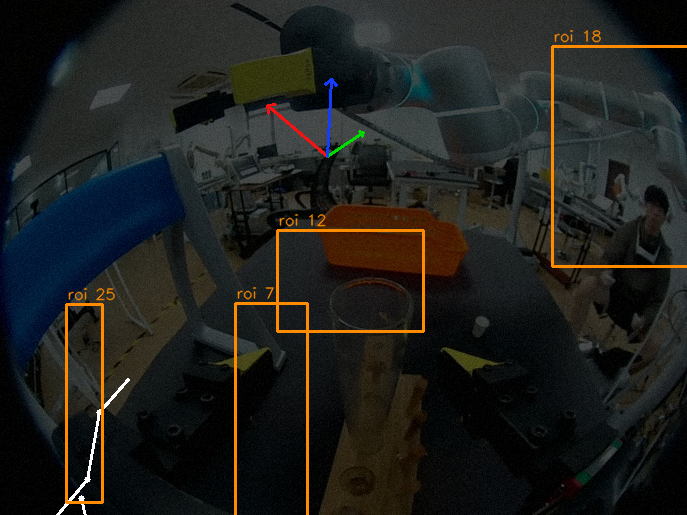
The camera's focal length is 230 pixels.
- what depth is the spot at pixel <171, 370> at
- 0.23m.
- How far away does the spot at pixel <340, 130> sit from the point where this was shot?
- 4.56m.
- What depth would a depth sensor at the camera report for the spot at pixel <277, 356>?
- 0.26m.
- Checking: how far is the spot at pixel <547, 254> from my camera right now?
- 2.11m.
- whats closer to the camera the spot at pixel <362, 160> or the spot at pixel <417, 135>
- The spot at pixel <362, 160>.
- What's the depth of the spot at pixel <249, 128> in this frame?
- 4.99m.
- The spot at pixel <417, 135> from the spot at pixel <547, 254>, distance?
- 3.64m.
